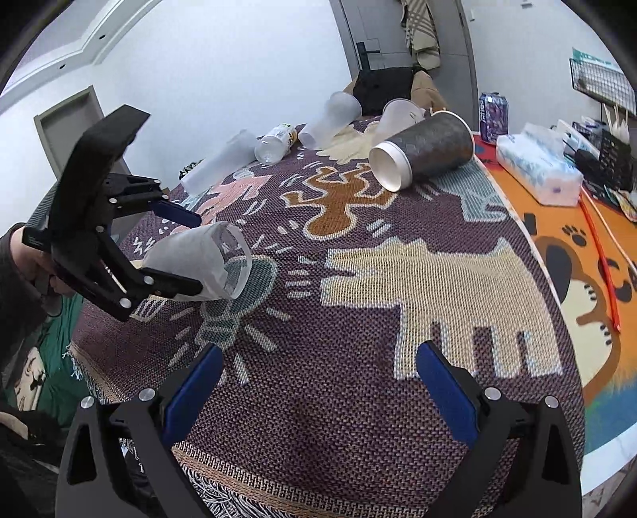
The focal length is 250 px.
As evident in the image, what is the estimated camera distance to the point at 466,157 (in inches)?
10.12

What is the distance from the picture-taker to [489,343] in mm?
126

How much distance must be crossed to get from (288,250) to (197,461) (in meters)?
0.206

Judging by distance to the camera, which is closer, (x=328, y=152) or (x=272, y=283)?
(x=272, y=283)

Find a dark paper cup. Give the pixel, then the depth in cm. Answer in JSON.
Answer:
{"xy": [422, 150], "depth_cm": 23.6}

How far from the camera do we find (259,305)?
203 millimetres

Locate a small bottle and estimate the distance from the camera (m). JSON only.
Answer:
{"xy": [277, 144], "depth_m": 0.441}

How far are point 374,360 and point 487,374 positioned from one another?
0.075 meters

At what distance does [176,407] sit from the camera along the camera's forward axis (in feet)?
0.209

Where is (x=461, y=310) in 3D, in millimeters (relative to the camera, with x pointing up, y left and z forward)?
(-27, -101, 150)

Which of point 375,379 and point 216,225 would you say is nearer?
point 375,379

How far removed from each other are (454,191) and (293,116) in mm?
1740

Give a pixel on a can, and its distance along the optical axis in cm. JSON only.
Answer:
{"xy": [493, 114], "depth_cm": 30.4}

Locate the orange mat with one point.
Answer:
(577, 255)

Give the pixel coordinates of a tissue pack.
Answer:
(538, 167)

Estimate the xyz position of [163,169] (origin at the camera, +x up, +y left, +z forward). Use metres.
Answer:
(1.099, 1.646, 2.066)

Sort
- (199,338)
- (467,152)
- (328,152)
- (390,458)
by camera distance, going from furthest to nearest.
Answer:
(328,152) → (467,152) → (199,338) → (390,458)

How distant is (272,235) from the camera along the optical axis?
27.4 cm

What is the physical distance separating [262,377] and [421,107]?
0.924m

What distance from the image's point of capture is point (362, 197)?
0.936 ft

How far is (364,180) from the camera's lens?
1.041 ft

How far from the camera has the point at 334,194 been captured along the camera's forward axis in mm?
303
